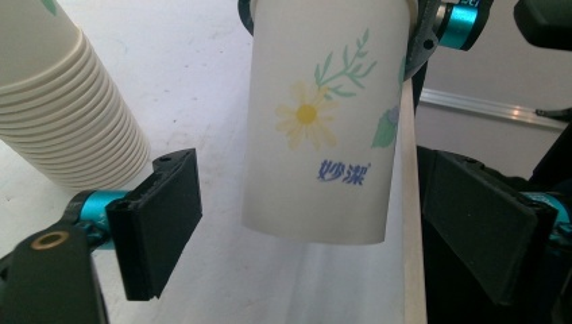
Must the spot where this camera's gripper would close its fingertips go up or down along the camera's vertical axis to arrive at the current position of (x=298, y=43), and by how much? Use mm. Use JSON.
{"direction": "up", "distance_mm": 46}

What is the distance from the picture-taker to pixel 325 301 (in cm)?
17.3

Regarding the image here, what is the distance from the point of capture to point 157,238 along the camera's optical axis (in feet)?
0.25

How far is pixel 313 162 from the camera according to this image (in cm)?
9.8

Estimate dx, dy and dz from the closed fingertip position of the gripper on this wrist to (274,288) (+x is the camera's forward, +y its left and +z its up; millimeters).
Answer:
(64, 17, -69)

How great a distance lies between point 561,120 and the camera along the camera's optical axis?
1038 millimetres

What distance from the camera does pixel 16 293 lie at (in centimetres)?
5.0

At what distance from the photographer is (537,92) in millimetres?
1101

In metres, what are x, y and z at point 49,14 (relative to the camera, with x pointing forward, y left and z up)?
(0.144, 0.118, 0.073)

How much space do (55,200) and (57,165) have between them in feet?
0.16

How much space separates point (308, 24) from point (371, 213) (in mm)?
68

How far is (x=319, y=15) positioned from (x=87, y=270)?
0.297 ft

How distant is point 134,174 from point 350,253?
0.17 meters

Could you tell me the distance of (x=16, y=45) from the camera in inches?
5.28

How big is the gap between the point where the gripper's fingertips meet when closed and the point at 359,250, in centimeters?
10.0

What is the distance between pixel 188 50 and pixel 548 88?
1.33 meters

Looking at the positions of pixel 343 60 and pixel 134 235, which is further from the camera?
pixel 343 60

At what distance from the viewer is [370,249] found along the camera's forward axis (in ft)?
0.63

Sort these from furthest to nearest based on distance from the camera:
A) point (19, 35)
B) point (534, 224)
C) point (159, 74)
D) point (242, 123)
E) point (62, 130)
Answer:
point (159, 74) > point (242, 123) > point (62, 130) > point (19, 35) > point (534, 224)

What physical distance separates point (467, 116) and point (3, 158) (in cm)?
124.6

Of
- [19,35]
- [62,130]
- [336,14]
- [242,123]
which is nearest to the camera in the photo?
[336,14]

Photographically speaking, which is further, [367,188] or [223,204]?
[223,204]

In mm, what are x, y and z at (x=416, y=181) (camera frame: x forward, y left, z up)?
(222, -99, -15)

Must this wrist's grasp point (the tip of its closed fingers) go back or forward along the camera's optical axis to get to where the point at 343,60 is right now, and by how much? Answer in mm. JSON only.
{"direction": "back", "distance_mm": 20}

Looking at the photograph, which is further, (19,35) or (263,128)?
(19,35)

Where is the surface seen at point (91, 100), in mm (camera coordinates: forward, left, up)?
(174, 117, 37)

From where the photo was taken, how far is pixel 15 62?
0.447 ft
